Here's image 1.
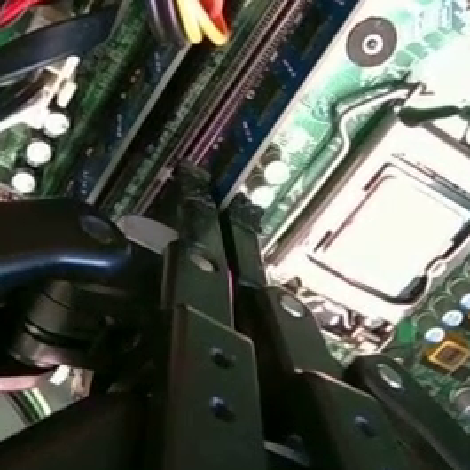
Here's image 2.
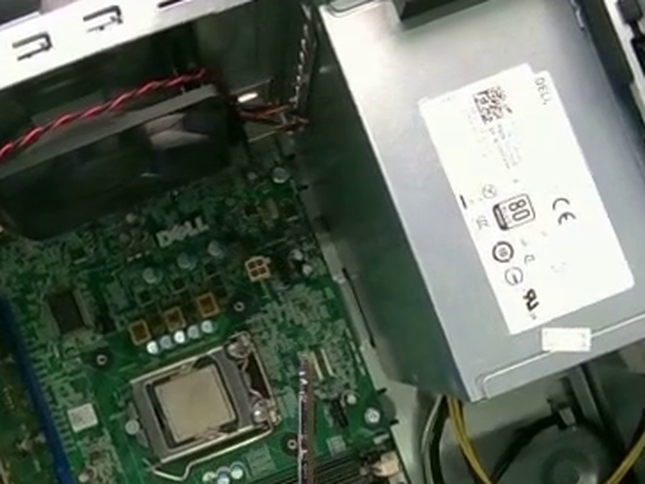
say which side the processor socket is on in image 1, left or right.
right
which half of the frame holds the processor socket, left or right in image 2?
left
